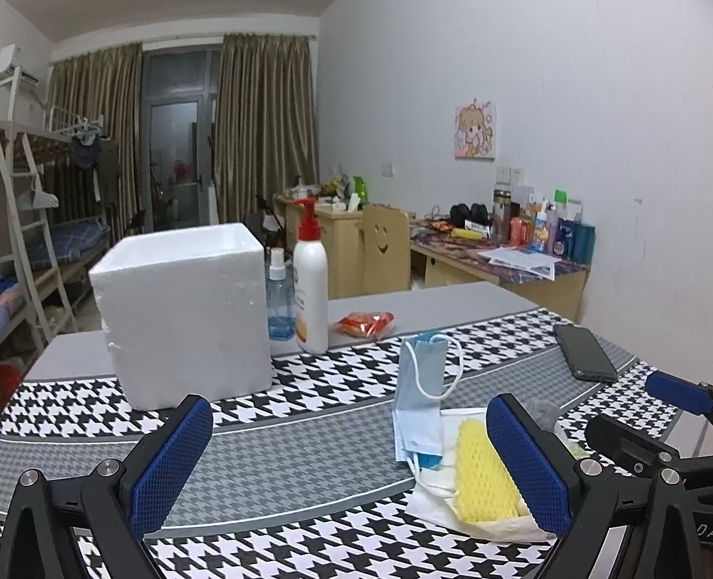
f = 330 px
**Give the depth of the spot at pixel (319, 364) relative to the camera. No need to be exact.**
16 in

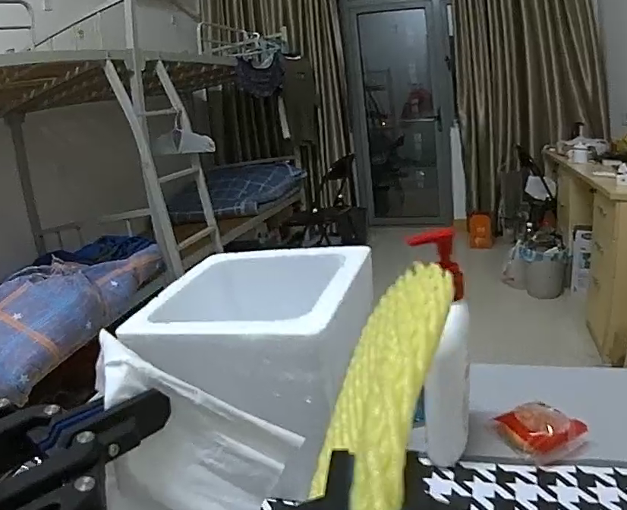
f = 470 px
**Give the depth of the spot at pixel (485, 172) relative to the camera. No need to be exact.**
137 in

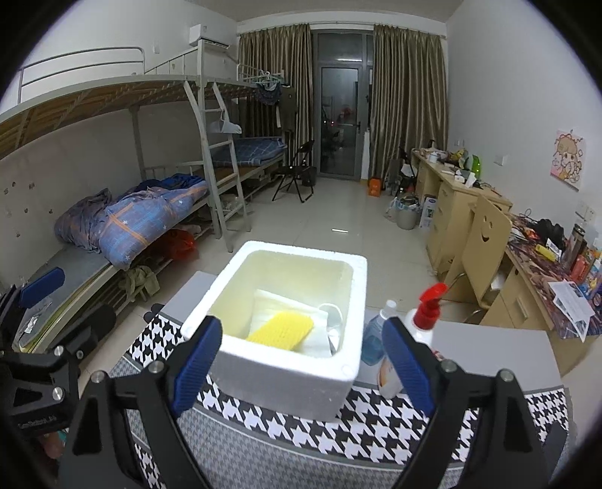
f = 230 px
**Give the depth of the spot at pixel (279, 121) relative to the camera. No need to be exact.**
113 in

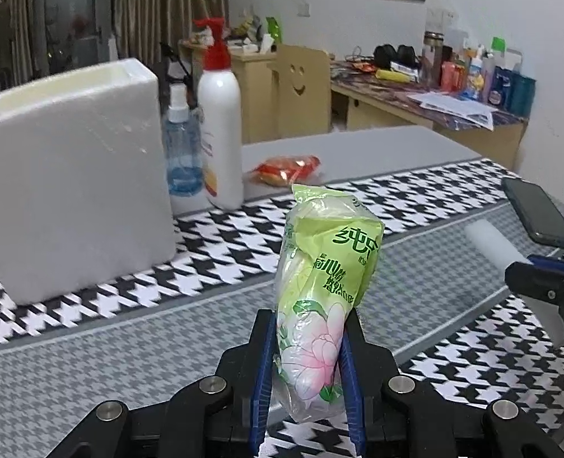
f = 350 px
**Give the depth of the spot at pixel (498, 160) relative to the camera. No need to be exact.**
38 in

